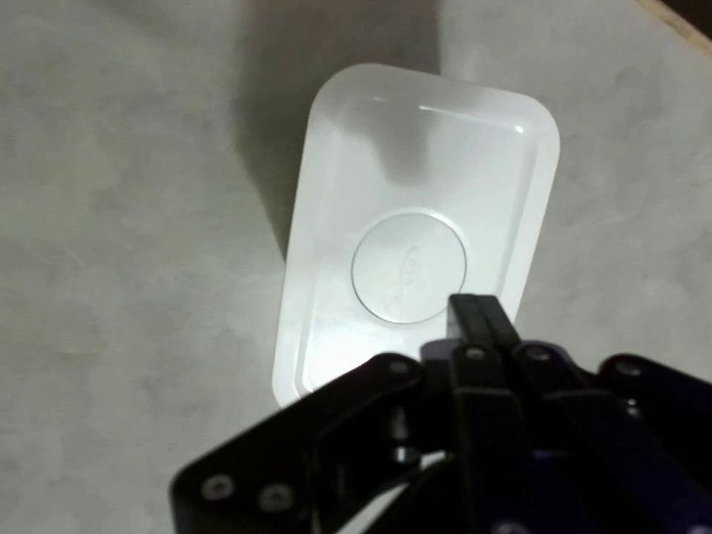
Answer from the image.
### Find the depth of the spot at (41,424). Reply in plain English.
Looking through the camera, the spot at (41,424) is about 0.423 m away.

### Relative to the camera, is the spot at (64,210) nearer than the spot at (354,194)?
no

### What's the distance from my viewpoint to the round push-button near (409,268)? Reply in plain English.
The image puts the round push-button near (409,268) at a depth of 0.234 m.

